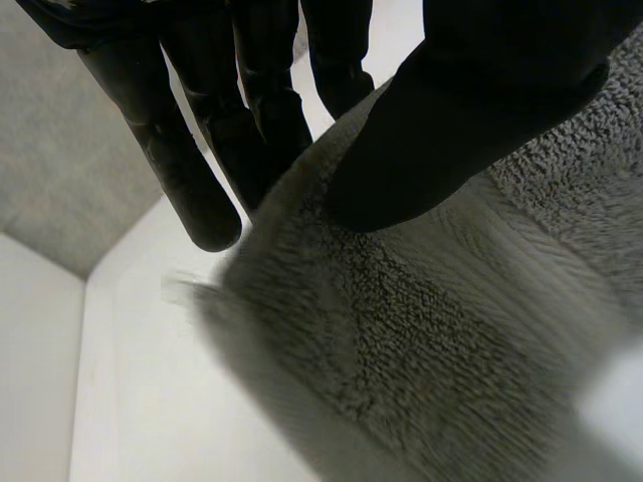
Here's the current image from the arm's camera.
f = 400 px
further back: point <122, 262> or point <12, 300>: point <122, 262>
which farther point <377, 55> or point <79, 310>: point <79, 310>
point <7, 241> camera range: 0.60 meters
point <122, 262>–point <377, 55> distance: 0.48 meters
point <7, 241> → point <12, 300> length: 0.15 meters
